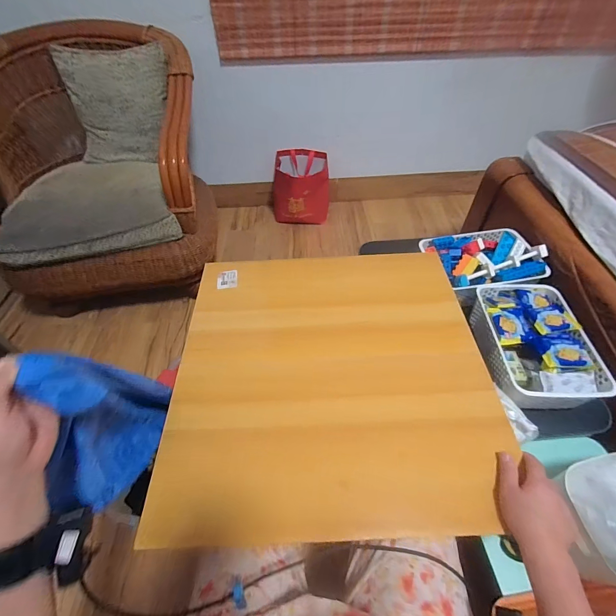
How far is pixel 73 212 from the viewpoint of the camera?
108.0cm

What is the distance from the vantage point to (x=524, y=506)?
0.445 metres

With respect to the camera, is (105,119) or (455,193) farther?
(455,193)

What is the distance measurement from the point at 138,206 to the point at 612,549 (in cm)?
148.3

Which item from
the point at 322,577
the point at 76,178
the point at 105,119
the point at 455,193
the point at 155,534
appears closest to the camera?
the point at 155,534

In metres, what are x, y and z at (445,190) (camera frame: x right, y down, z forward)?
(0.772, -0.659, 1.799)

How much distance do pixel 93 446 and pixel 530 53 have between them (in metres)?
2.108

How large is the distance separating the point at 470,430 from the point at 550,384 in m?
0.270

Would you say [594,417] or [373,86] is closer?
[594,417]

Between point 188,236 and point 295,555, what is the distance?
3.327 feet

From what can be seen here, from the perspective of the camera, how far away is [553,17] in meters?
1.337

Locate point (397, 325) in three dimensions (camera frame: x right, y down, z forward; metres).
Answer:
(0.225, 0.044, 0.809)

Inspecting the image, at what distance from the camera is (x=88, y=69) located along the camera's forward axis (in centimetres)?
123.1

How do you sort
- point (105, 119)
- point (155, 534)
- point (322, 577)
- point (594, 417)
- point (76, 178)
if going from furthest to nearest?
1. point (105, 119)
2. point (76, 178)
3. point (594, 417)
4. point (322, 577)
5. point (155, 534)

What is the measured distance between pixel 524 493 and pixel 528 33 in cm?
182.2

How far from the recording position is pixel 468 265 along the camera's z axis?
0.890 meters

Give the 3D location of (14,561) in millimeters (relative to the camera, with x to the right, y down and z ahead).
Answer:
(-273, 235, 297)

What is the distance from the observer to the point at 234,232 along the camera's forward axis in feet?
5.697

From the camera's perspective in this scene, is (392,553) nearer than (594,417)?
Yes

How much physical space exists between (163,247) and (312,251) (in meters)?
0.729

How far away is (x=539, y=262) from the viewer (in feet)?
2.923

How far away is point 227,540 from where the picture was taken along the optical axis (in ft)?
1.610

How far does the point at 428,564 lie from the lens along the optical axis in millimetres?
456
